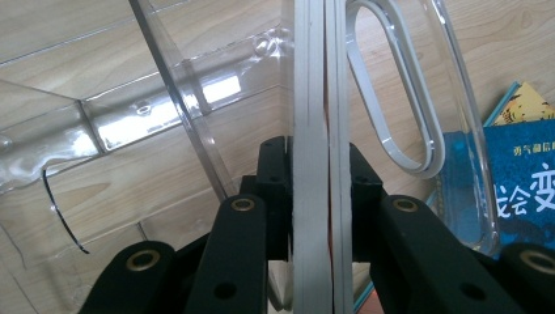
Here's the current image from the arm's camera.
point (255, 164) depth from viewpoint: 22.7 cm
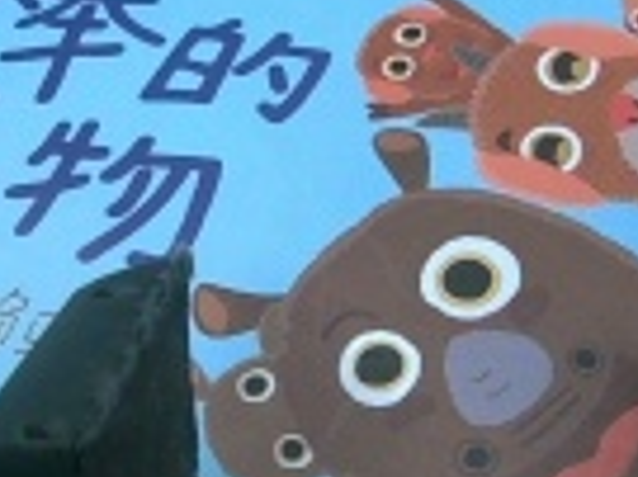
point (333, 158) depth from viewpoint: 13.6 cm
